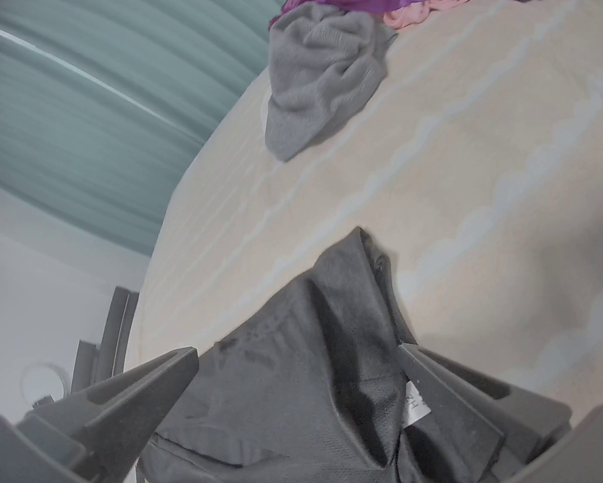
Operator: Could you check which is nearer to the camera, point (208, 198) or point (280, 331)?
Robot: Point (280, 331)
Operator: How far back from the lens is point (158, 189)?
Robot: ~166.2 cm
Operator: How far away from the viewer does point (303, 62) sit?
Robot: ~20.1 cm
Operator: what depth is point (415, 268) at
Robot: ~12.1 cm
Operator: Give me the direct distance from point (126, 184) to point (208, 198).
Robot: ~173.0 cm
